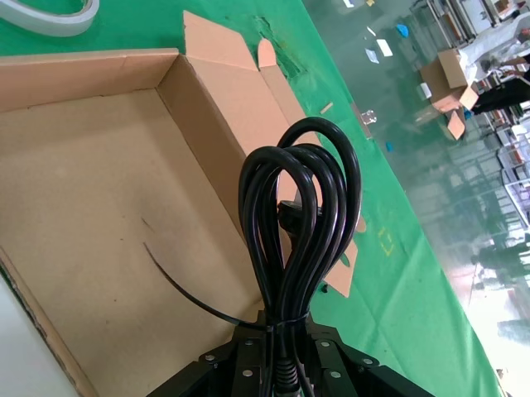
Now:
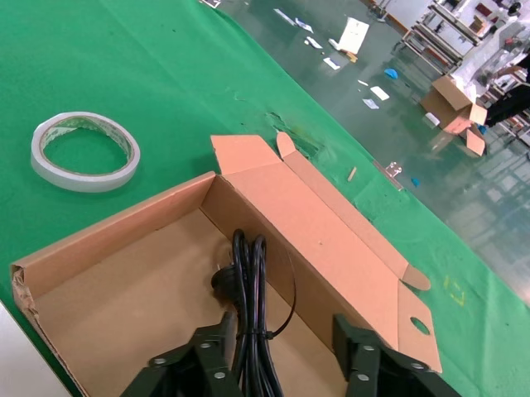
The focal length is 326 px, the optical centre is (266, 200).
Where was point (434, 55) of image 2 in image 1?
[450, 25]
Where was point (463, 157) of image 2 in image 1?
[440, 137]
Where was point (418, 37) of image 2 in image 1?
[442, 0]
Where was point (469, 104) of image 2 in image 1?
[465, 85]
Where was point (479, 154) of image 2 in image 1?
[456, 138]
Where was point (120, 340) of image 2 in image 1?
[37, 191]
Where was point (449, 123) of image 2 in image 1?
[439, 99]
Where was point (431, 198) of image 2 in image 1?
[399, 166]
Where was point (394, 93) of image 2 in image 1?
[398, 53]
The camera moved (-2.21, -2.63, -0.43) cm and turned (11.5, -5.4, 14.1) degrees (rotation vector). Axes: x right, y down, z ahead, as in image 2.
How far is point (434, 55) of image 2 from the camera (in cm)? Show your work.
In image 1: (450, 25)
Lens distortion: small
With the camera's turn undone = (450, 25) rotated by (-11.5, 5.4, -14.1) degrees = (433, 55)
Parallax in x = 433 − 434 = -1 px, too small to triangulate
Depth ≈ 596.0 cm
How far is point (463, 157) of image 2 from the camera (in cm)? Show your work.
In image 1: (440, 137)
Lens distortion: small
With the camera's turn undone = (440, 137) rotated by (-11.5, 5.4, -14.1) degrees = (462, 156)
Parallax in x = 462 − 463 = -1 px, too small to triangulate
Depth ≈ 383.2 cm
